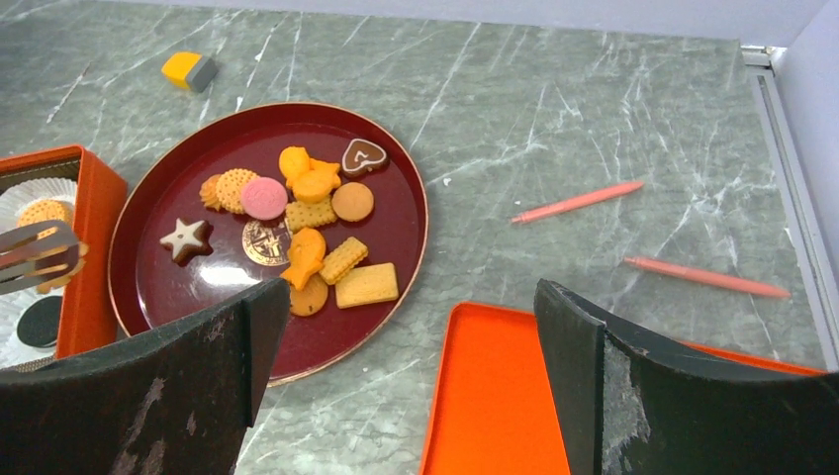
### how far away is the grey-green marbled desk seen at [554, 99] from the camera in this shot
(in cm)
49.7 cm

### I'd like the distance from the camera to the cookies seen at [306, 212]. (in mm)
424 mm

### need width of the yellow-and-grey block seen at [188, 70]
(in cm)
5.5 cm

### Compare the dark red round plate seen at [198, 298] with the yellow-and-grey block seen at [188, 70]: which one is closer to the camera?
The dark red round plate

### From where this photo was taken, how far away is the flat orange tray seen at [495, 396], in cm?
35.4 cm

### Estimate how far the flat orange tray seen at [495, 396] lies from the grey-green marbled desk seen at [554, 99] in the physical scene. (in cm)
33.7 cm

